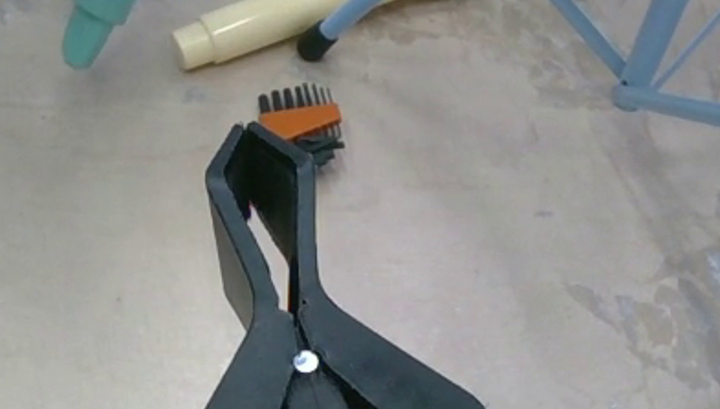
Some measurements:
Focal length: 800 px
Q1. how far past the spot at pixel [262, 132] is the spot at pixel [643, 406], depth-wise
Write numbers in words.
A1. twenty-five centimetres

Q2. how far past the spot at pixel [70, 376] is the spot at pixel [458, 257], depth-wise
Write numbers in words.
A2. six centimetres

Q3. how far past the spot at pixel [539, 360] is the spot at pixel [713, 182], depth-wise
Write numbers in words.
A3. nine centimetres

